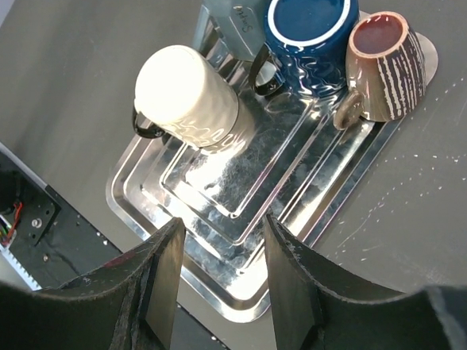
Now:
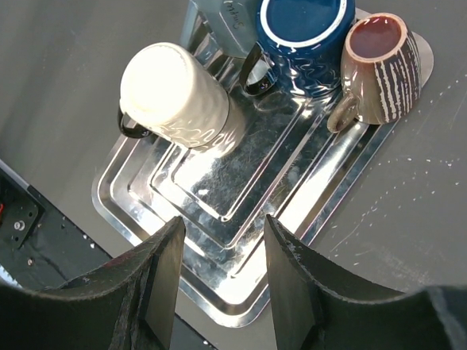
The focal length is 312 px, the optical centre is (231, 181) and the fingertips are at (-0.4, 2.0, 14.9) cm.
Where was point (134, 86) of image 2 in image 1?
[148, 85]
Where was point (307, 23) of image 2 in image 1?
[313, 23]
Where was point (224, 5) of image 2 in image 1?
[234, 9]
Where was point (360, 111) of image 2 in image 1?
[365, 108]
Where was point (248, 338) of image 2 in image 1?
[255, 334]
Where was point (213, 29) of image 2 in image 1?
[224, 34]
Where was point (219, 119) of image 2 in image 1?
[229, 119]
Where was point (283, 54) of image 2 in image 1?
[291, 53]
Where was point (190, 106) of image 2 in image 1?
[200, 105]
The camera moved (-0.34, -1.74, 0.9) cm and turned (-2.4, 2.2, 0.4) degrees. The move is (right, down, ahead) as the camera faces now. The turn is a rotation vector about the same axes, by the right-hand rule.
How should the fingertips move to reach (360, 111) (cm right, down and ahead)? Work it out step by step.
Same point in image 1: (365, 108)
Lens distortion: small
Without the rotation = (365, 108) rotated by (2.4, -2.2, -0.4) degrees = (352, 94)
Parallax in y = 94 − 111 = -17 px
Pixels from centre = 94 − 181 = -87 px
Depth = (focal length × move down − pixels from centre × move ahead) ÷ parallax = (312 × (-1.74) − (-87) × 0.9) ÷ (-17) = (-542.88 − (-78.3)) ÷ (-17) = -464.58 ÷ (-17) = 27.3 cm
Right of the camera = (x − centre x) × depth ÷ focal length = (360 − 231) × 27.3 ÷ 312 = 11.3 cm
Down from the camera = (y − centre y) × depth ÷ focal length = (111 − 181) × 27.3 ÷ 312 = -6.1 cm
Offset = (right, down, depth) − fingertips = (11.3, -6.1, 27.3) − (-0.4, 2.0, 14.9) = (11.7, -8.1, 12.4) cm
Between the fingers? no
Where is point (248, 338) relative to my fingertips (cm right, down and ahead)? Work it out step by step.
Same point in image 1: (255, 334)
Lens distortion: small
Without the rotation = (255, 334) rotated by (2.4, -2.2, -0.4) degrees = (244, 318)
Parallax in y = 318 − 338 = -20 px
Pixels from centre = 318 − 181 = 137 px
Depth = (focal length × move down − pixels from centre × move ahead) ÷ parallax = (312 × (-1.74) − 137 × 0.9) ÷ (-20) = (-542.88 − 123.3) ÷ (-20) = -666.18 ÷ (-20) = 33.3 cm
Right of the camera = (x − centre x) × depth ÷ focal length = (248 − 231) × 33.3 ÷ 312 = 1.8 cm
Down from the camera = (y − centre y) × depth ÷ focal length = (338 − 181) × 33.3 ÷ 312 = 16.8 cm
Offset = (right, down, depth) − fingertips = (1.8, 16.8, 33.3) − (-0.4, 2.0, 14.9) = (2.2, 14.8, 18.4) cm
Between the fingers? no
